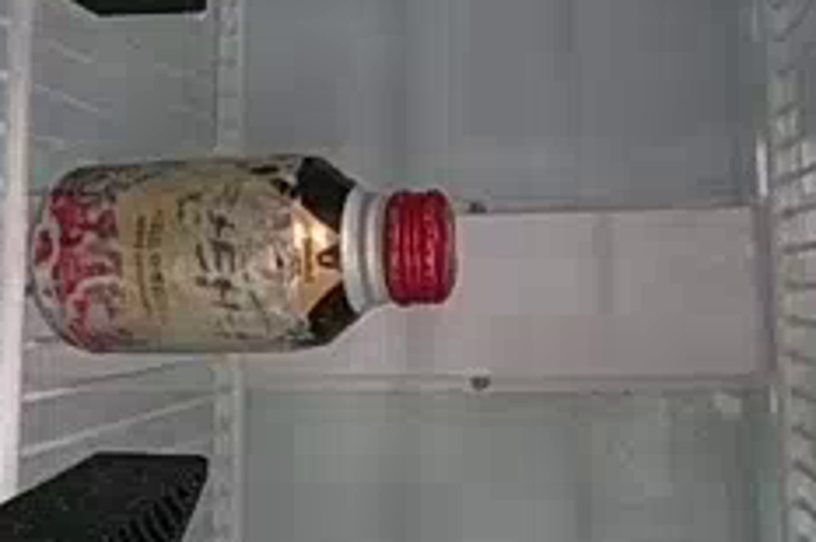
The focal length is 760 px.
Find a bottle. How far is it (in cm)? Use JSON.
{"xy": [232, 257], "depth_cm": 22.4}
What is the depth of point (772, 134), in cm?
37.0
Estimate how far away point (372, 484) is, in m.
0.398
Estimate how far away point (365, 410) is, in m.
0.400
